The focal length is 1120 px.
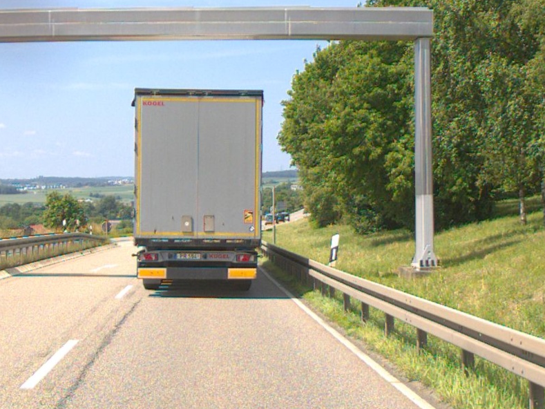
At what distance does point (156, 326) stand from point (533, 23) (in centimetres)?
1456

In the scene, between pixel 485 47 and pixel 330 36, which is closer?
pixel 330 36

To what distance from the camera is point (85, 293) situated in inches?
917

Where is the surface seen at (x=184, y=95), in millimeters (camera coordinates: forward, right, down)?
(21487, -1693, -2000)

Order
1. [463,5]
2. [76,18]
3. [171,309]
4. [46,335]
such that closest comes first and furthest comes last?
1. [46,335]
2. [171,309]
3. [76,18]
4. [463,5]

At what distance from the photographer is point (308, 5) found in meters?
28.6

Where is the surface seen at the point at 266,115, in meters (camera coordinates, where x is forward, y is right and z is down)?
(21.62, -0.12, -1.64)

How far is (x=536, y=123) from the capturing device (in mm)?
31023

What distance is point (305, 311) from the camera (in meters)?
19.4

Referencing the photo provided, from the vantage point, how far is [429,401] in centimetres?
980

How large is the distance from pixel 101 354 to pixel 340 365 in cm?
285

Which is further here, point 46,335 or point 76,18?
point 76,18

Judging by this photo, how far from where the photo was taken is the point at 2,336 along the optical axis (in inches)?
582

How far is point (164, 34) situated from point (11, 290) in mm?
7691

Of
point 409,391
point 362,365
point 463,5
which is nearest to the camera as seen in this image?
point 409,391

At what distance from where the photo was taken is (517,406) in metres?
8.24

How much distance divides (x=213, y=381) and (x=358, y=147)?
114 ft

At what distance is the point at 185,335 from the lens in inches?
594

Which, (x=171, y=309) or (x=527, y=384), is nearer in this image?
(x=527, y=384)

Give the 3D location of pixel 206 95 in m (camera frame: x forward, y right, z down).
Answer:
(21.52, -1.27, -2.00)

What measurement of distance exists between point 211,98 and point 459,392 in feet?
42.3

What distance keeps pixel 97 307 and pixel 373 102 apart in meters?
28.4

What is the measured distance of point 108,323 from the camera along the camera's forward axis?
655 inches
